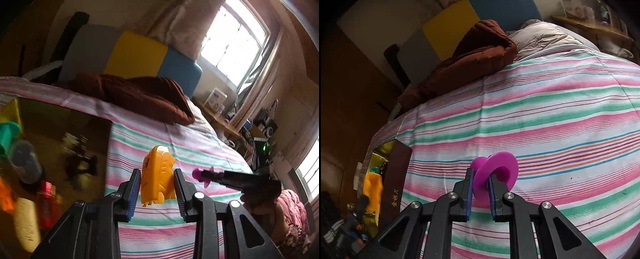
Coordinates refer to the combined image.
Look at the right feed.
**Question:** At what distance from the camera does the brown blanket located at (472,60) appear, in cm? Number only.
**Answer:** 25

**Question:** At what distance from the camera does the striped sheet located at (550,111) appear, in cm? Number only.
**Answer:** 17

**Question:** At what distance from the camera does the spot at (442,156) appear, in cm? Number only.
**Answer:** 22

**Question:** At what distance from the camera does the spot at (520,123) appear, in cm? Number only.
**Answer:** 18

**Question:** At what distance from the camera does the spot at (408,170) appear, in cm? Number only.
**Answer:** 25

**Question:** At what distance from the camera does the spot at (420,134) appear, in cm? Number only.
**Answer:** 29

